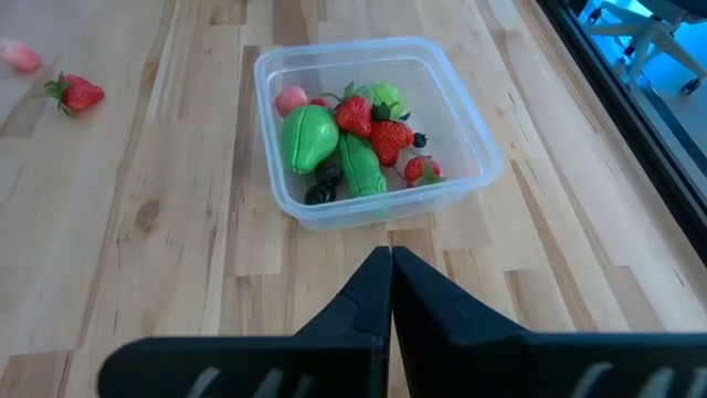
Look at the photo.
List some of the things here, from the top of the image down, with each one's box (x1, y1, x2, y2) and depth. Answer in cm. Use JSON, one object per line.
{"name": "clear plastic container", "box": [255, 38, 503, 230], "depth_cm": 33.3}
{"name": "pink toy fruit", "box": [0, 39, 40, 72], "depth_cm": 35.3}
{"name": "red strawberry", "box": [44, 73, 105, 116], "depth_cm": 33.0}
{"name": "green toy cucumber", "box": [370, 82, 407, 121], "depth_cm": 34.0}
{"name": "red strawberry", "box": [320, 82, 371, 138], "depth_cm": 30.5}
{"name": "pink toy fruit", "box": [275, 86, 308, 117], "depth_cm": 32.3}
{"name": "green toy cucumber", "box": [282, 105, 339, 174], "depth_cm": 30.2}
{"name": "red strawberry", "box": [370, 121, 414, 167], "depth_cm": 32.8}
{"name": "green toy cucumber", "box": [339, 133, 388, 198], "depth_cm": 30.4}
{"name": "black toy berry", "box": [413, 133, 428, 148], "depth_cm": 34.6}
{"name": "red strawberry", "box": [404, 156, 446, 187], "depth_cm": 31.1}
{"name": "black toy berry", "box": [315, 160, 344, 188], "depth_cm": 31.7}
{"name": "black toy berry", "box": [305, 184, 336, 206], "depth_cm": 31.0}

